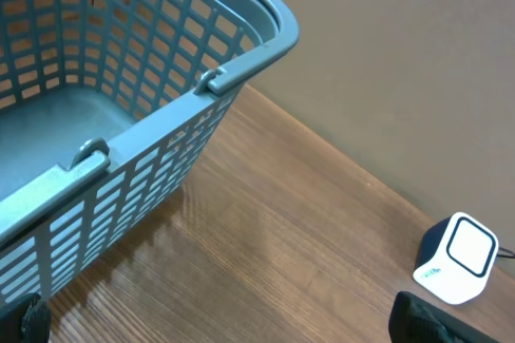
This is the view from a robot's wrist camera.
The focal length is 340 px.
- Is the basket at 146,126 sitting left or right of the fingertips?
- Left, no doubt.
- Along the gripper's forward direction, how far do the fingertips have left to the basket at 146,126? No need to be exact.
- About 0.12 metres.
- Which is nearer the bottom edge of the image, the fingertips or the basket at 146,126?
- The fingertips are closer to the bottom edge than the basket at 146,126.
